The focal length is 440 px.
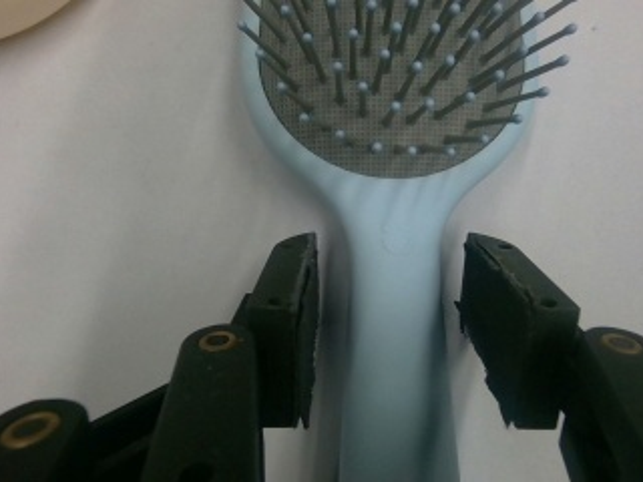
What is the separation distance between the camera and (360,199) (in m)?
0.101

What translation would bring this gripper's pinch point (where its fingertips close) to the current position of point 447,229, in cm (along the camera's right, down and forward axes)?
(1.6, -1.0, 0.2)

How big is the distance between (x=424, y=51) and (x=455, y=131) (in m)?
0.022

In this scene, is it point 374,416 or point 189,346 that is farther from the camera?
point 374,416

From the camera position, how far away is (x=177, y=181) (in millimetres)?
120

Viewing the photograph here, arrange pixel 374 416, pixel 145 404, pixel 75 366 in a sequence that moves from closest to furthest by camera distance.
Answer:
pixel 145 404 → pixel 374 416 → pixel 75 366

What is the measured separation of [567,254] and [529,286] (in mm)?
52

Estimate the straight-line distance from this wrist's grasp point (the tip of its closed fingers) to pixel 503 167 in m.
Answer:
0.042

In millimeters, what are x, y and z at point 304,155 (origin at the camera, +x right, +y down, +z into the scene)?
(-4, -20, 102)

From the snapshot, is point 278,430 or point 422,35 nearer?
point 422,35

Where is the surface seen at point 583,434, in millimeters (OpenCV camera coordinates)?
(38, 28, 60)

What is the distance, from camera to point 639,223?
0.370 feet

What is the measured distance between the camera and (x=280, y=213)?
118 mm

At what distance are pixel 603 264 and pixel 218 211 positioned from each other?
105 mm

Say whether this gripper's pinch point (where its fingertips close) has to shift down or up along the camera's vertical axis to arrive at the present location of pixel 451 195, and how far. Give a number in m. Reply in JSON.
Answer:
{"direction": "up", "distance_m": 0.018}

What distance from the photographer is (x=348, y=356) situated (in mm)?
99

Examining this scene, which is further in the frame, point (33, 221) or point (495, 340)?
point (33, 221)

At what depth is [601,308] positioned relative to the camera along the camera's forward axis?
0.363ft

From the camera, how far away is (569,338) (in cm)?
6.5

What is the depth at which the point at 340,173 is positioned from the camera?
0.333ft

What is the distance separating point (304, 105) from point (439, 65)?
2.8 centimetres

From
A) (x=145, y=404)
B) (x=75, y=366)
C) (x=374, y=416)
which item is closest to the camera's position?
(x=145, y=404)

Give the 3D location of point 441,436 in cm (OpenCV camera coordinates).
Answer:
(2.4, 4.0, 8.7)

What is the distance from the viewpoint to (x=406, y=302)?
0.315 ft

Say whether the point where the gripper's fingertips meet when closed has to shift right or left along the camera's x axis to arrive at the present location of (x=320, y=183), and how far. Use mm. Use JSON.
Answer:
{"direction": "left", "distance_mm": 18}

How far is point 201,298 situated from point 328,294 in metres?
0.033
